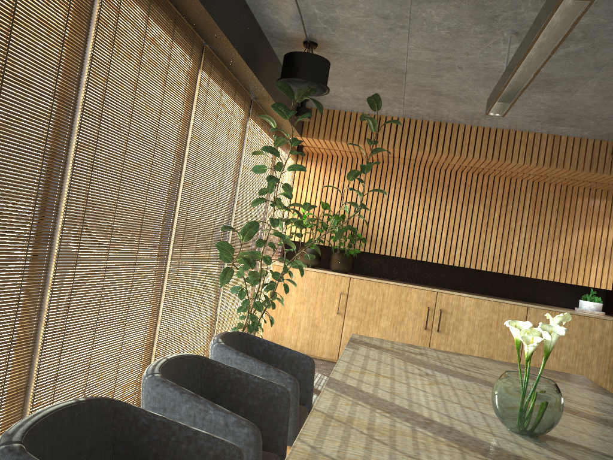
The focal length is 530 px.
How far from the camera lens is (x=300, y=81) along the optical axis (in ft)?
15.9

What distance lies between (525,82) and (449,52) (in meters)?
1.37

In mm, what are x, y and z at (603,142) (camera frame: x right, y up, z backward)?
(3753, 1109, -6716)

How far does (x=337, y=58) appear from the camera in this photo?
5342mm

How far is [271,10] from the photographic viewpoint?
175 inches

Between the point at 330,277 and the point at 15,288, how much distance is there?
216 inches

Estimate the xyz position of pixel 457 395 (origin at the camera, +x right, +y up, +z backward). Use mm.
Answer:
(807, -880, -2833)

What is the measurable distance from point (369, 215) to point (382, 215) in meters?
0.21

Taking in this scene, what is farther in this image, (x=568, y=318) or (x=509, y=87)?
(x=509, y=87)

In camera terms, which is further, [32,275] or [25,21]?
[32,275]

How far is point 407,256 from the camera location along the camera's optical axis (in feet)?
26.7

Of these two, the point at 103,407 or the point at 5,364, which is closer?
the point at 103,407

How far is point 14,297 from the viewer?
2.53 m

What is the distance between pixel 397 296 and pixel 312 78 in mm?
3766

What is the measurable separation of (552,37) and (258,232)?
15.9 ft

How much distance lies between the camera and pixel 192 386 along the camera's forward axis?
2.77m

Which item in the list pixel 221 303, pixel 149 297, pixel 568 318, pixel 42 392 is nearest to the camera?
pixel 568 318

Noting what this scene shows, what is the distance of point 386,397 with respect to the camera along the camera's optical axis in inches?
101

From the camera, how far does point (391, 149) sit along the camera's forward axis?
721 centimetres

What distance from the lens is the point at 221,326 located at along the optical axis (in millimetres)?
5876

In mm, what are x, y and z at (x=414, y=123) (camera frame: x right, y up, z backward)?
(1447, 1423, -7107)

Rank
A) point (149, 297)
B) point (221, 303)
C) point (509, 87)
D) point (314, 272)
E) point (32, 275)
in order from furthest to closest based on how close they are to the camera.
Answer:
point (314, 272) → point (221, 303) → point (149, 297) → point (509, 87) → point (32, 275)

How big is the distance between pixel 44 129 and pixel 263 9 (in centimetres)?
251
